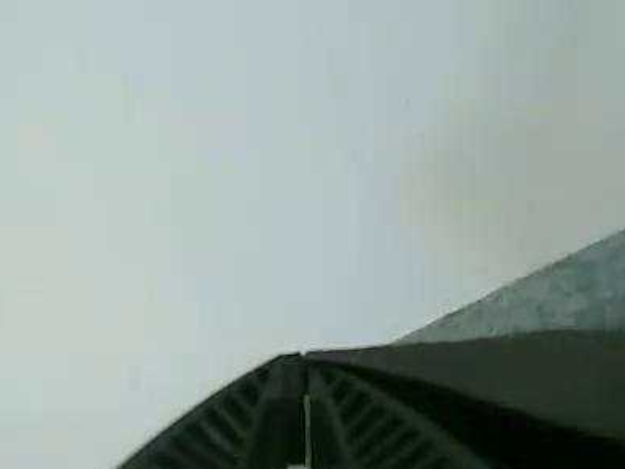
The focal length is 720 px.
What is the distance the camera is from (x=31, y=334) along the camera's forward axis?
1.243 ft

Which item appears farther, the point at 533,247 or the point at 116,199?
the point at 533,247

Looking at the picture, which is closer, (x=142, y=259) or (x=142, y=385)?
(x=142, y=259)

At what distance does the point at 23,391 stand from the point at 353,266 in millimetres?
194

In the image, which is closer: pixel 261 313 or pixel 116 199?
pixel 116 199

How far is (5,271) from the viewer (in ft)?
1.17

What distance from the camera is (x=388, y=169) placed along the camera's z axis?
0.35 metres

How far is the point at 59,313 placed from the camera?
37.3cm

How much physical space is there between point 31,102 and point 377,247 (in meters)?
0.17

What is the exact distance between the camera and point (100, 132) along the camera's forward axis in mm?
322

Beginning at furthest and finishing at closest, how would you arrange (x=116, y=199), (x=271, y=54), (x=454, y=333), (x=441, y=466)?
(x=454, y=333)
(x=116, y=199)
(x=271, y=54)
(x=441, y=466)

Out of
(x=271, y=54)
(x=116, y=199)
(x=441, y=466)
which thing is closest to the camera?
(x=441, y=466)

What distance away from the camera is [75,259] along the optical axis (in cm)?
35.6

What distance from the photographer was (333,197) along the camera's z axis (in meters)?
0.35

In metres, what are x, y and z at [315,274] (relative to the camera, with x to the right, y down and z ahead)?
(0.002, 0.021, 0.377)

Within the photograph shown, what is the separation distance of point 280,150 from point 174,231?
6.7cm

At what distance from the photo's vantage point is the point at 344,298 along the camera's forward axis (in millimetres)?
388

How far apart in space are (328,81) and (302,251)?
92 mm

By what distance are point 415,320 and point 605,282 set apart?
0.10 m

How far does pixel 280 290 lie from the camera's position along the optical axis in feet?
1.25

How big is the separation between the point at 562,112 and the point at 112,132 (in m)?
0.21

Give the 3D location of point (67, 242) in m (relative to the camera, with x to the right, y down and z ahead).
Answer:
(-0.117, 0.004, 0.350)

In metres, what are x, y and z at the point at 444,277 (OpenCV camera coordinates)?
(0.072, 0.023, 0.385)
